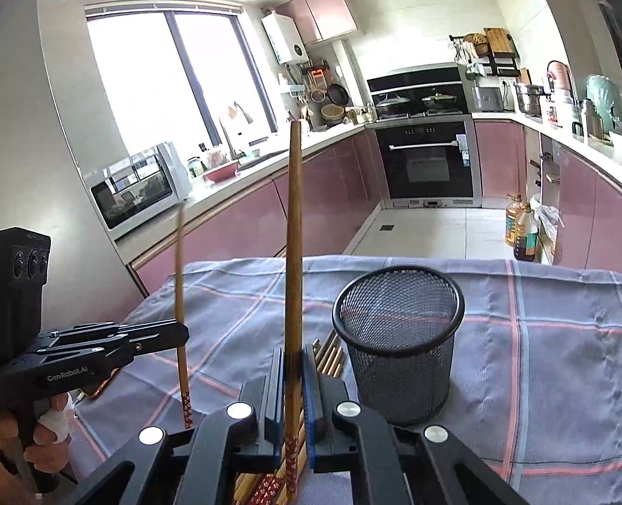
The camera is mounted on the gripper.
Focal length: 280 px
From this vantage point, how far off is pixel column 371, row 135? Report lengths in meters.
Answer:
2.196 m
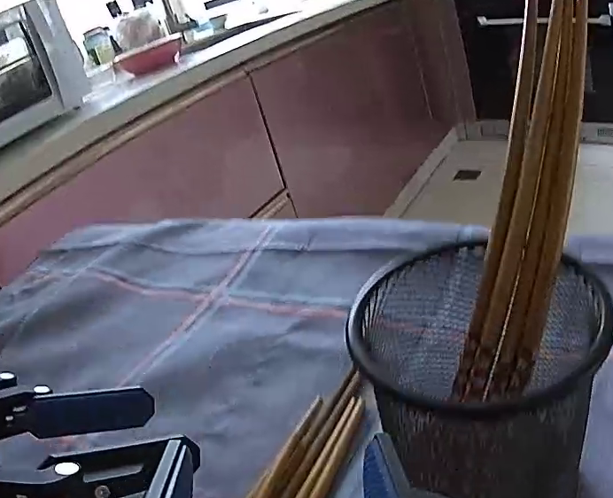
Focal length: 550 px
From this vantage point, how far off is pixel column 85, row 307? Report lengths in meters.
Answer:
0.434 m
